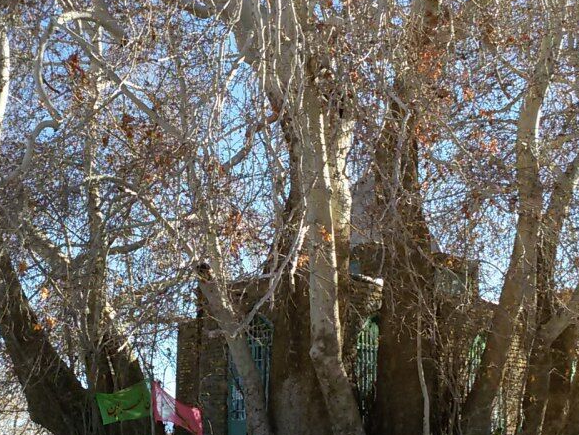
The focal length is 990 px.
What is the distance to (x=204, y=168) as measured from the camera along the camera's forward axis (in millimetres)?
8836

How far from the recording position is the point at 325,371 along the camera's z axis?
11.3 metres

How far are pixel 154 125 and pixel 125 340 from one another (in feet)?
7.82

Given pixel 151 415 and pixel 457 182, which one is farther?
pixel 151 415

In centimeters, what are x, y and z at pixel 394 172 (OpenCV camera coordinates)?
(107, -45, 1018)

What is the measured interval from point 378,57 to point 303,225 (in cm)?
204

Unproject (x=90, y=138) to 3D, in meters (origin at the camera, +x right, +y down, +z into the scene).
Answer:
(-1.96, -0.77, 9.72)

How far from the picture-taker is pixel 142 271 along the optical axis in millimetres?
11426

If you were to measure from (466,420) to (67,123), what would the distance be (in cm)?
620

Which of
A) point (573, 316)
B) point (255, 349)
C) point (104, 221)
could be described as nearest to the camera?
point (104, 221)

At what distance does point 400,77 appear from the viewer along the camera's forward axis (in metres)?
10.9

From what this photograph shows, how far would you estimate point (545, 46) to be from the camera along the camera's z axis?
36.6 ft

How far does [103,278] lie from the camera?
34.6 feet

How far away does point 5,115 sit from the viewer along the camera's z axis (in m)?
12.8

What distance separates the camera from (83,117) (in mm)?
9460

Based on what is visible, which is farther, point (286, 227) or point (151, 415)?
point (151, 415)

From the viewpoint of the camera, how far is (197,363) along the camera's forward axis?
48.4 ft

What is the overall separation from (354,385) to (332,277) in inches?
94.8

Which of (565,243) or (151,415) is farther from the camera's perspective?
(151,415)

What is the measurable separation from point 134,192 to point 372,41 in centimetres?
274

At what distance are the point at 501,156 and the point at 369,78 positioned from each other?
1857 millimetres

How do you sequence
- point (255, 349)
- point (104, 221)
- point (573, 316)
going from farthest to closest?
point (255, 349)
point (573, 316)
point (104, 221)

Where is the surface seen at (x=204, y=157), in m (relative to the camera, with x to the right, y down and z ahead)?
(-0.76, -0.53, 8.78)
